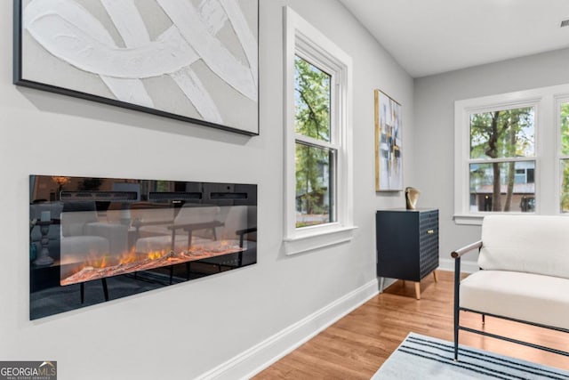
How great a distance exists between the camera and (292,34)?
2207 millimetres

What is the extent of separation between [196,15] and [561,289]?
2413 mm

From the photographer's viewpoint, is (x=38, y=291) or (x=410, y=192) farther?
(x=410, y=192)

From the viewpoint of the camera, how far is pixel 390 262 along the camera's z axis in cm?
339

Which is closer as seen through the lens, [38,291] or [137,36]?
[38,291]

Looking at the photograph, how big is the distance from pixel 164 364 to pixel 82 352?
0.38m

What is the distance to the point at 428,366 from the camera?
1975 mm

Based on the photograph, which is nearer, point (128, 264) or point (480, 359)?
point (128, 264)

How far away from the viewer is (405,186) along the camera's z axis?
175 inches

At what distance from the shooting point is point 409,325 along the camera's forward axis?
102 inches

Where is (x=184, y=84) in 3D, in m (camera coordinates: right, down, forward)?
(-0.44, -0.46, 1.48)

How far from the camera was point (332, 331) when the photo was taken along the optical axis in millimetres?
2490

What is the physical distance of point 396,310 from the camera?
294 cm

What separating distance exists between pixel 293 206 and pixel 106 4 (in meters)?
1.45

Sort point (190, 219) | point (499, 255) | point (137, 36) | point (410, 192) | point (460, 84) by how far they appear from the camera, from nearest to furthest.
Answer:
1. point (137, 36)
2. point (190, 219)
3. point (499, 255)
4. point (410, 192)
5. point (460, 84)

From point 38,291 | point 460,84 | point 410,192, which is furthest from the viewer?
point 460,84

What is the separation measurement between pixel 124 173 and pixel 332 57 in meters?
2.03

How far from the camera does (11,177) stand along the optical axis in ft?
3.31

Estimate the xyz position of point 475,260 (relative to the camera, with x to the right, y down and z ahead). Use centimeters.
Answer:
(243, 90, 428)

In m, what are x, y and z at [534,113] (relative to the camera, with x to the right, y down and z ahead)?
(2.97, -0.91, 3.97)

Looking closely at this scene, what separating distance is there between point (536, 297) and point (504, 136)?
299 cm

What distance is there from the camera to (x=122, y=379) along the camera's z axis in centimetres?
128

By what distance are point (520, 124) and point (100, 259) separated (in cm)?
466
